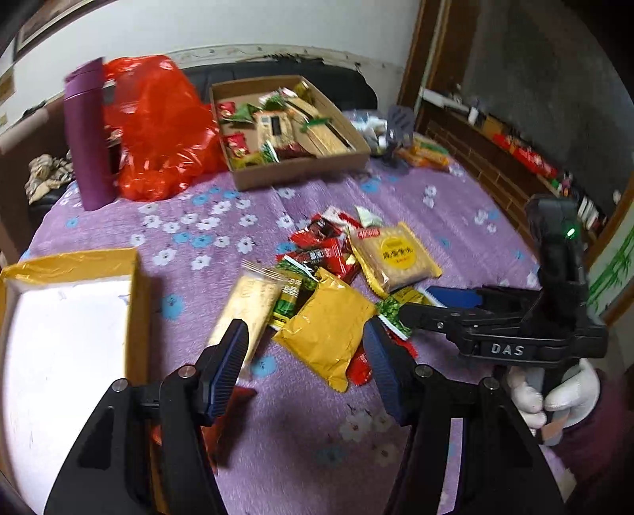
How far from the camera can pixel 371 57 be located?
123.3 centimetres

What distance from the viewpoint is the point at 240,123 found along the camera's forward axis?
14.67 inches

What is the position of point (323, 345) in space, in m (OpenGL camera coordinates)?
(0.013, -0.059, -0.163)

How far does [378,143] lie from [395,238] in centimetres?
27.2

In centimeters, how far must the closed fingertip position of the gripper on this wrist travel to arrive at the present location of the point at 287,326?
3.9

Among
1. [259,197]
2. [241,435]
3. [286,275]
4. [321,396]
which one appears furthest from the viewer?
[259,197]

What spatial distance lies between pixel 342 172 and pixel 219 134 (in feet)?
0.630

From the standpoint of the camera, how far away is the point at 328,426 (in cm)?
14.7

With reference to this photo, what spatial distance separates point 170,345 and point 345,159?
0.309 meters

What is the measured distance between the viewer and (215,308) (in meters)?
0.200

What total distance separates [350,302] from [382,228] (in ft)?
0.380

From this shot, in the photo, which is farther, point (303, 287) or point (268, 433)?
point (303, 287)

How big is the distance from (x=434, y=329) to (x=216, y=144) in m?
0.342

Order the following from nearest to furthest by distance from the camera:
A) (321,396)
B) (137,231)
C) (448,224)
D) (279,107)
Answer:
(321,396), (137,231), (448,224), (279,107)

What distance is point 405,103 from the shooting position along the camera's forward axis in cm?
129.0

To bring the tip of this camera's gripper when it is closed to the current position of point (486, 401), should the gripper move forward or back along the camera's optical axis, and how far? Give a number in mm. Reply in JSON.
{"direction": "back", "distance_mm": 78}

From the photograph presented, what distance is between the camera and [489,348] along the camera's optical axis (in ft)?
0.387

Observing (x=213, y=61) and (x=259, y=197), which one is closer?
(x=259, y=197)

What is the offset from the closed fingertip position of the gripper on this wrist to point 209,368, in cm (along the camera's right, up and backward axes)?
(-3.4, -0.4, 5.4)

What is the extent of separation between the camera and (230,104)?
37.9 centimetres

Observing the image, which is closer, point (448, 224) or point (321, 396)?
point (321, 396)

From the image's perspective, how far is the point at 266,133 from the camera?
0.337m

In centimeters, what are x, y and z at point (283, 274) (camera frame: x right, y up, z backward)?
(-1.8, -1.2, -20.0)

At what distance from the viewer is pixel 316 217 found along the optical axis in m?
0.276

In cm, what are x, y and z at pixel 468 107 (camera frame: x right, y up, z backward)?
(90.8, 84.8, -93.2)

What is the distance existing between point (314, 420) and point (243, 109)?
0.442 metres

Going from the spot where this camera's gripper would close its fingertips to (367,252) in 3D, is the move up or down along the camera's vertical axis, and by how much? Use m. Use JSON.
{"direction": "up", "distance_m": 0.042}
